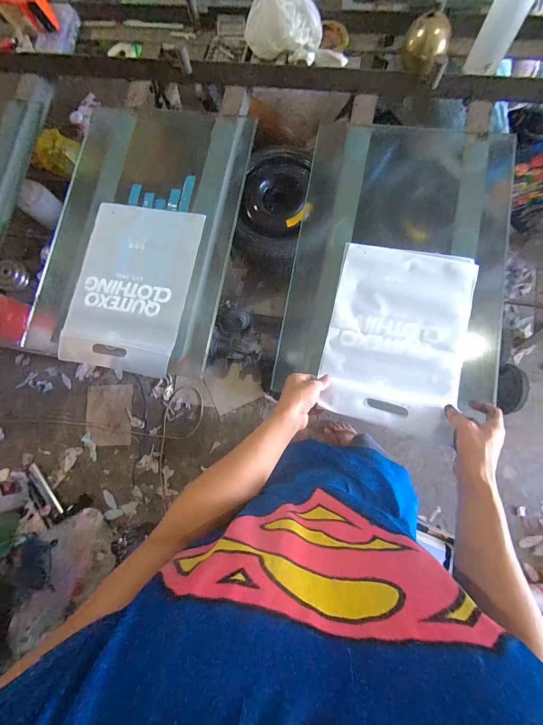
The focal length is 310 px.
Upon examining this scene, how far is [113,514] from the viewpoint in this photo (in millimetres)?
1404

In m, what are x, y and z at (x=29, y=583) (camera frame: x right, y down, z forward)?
(-1.027, 0.940, 1.299)

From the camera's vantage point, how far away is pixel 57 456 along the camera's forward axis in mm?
1467

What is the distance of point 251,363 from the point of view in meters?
1.344

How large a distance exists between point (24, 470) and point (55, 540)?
1.201ft

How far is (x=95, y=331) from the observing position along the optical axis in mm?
645

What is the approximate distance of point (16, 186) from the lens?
2.624ft

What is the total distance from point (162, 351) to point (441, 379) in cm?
54.9

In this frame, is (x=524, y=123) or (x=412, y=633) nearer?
(x=412, y=633)

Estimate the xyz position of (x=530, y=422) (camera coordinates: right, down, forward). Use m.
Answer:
(1.189, 0.276, 1.400)

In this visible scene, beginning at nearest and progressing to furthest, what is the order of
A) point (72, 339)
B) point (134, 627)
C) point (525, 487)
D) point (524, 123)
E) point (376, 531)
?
point (134, 627) < point (376, 531) < point (72, 339) < point (524, 123) < point (525, 487)

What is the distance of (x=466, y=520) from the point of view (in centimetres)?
42.0

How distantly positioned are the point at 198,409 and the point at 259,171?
1.074 meters

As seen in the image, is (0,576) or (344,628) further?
(0,576)

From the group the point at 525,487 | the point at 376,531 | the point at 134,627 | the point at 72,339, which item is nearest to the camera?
the point at 134,627

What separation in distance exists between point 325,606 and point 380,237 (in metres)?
1.250

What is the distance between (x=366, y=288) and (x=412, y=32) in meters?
0.534

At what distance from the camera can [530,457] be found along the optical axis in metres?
1.393

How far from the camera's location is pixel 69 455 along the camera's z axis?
57.72 inches

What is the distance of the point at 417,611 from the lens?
23.4 cm

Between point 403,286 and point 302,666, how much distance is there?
0.587 meters

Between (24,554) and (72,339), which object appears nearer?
(72,339)

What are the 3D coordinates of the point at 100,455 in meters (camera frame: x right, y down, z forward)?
(-0.820, 0.445, 1.465)
